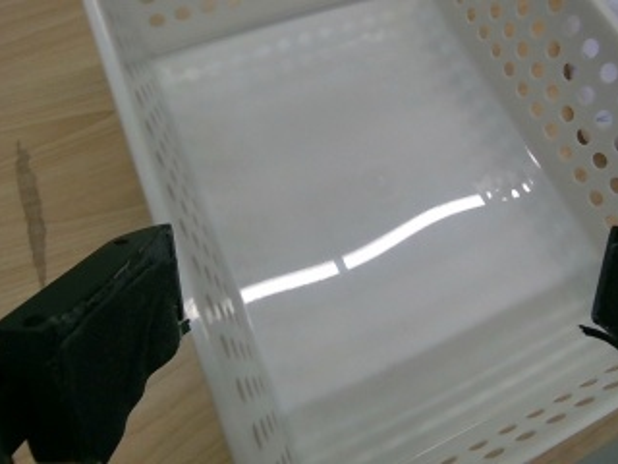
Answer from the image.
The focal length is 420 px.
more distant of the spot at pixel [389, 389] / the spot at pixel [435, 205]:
the spot at pixel [435, 205]
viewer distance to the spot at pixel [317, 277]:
21.7 cm
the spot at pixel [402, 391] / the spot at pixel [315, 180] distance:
11.9 cm
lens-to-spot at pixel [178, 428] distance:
19.6 cm
